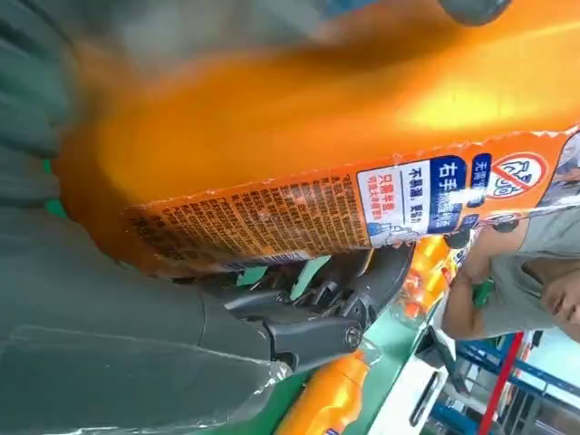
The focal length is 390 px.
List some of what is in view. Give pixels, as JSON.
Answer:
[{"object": "bottle", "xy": [397, 91]}]

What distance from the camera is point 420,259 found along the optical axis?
543 millimetres

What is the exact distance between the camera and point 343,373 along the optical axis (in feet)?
1.587

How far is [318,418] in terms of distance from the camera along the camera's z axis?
1.493 feet

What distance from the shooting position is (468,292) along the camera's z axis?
96.1 centimetres
